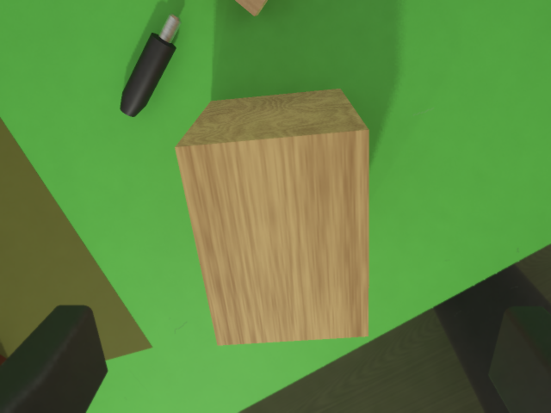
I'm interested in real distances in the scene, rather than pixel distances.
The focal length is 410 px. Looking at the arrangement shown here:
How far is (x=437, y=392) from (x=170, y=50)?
40.7cm

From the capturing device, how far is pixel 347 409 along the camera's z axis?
468 mm

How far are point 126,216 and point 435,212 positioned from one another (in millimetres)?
157

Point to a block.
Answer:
[281,215]

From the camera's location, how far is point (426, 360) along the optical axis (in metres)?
0.448

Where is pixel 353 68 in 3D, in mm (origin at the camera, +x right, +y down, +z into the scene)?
(34, -59, 176)

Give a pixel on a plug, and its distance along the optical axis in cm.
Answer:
(150, 67), 16.7 cm

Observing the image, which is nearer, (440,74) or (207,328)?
(440,74)

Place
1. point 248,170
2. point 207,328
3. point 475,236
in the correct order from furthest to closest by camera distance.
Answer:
point 207,328, point 475,236, point 248,170

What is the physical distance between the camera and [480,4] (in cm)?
16.4

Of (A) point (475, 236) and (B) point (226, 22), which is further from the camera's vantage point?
(A) point (475, 236)

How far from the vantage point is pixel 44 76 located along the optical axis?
180 millimetres

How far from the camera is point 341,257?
13.9cm

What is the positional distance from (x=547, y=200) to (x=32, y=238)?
0.264 m

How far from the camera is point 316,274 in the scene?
0.142 meters

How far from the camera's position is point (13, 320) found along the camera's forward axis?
242mm

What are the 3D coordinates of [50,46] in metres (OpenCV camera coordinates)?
(-0.096, -0.068, 0.174)

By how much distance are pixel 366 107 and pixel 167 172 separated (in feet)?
0.323

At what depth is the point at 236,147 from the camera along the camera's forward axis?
12.3 cm
